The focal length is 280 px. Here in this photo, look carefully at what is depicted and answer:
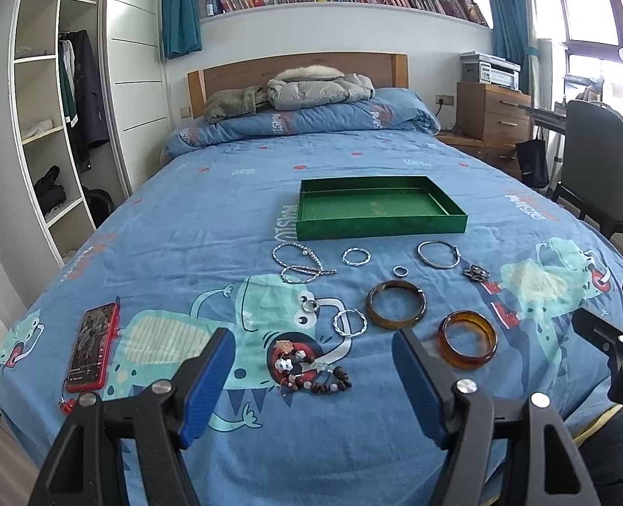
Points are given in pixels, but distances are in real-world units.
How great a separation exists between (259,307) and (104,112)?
1501 mm

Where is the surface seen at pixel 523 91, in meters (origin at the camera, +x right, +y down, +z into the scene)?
(1.642, -1.273, 1.402)

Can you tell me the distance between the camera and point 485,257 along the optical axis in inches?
14.92

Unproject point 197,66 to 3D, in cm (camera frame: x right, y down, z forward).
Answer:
(-83.1, -136.1, 155.3)

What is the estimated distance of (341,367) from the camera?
269 millimetres

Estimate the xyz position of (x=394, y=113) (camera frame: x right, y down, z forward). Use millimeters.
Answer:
(464, -786, 1368)

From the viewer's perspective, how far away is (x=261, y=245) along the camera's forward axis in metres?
0.455

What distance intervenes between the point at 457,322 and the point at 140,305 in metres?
0.444

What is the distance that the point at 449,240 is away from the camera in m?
0.425

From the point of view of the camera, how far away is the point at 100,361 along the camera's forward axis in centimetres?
26.9

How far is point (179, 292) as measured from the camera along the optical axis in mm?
375

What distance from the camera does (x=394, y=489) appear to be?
0.537ft

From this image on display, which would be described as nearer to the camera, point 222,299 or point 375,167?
point 222,299

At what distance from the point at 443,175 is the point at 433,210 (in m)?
0.287

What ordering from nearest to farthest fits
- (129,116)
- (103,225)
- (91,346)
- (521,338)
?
(521,338)
(91,346)
(103,225)
(129,116)

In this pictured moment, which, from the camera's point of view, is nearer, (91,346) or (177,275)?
(91,346)

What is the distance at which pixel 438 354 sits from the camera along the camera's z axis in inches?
10.32

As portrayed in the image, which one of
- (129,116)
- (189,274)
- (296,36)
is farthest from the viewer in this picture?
(296,36)

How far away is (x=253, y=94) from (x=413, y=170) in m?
1.051

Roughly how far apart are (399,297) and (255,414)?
0.221 m

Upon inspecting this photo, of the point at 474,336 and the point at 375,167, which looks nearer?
the point at 474,336

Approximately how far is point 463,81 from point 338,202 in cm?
197.1

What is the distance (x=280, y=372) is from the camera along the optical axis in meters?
0.269
